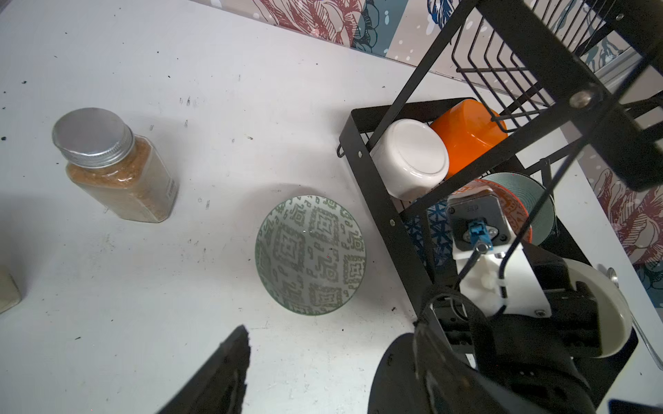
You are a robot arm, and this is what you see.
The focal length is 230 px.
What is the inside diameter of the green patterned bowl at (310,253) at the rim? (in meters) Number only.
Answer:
0.109
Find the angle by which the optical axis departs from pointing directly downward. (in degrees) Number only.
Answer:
29
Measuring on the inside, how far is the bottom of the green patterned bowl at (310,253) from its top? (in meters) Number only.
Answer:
0.045
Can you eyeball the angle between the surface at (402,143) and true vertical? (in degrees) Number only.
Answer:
89
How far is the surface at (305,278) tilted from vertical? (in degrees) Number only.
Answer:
75
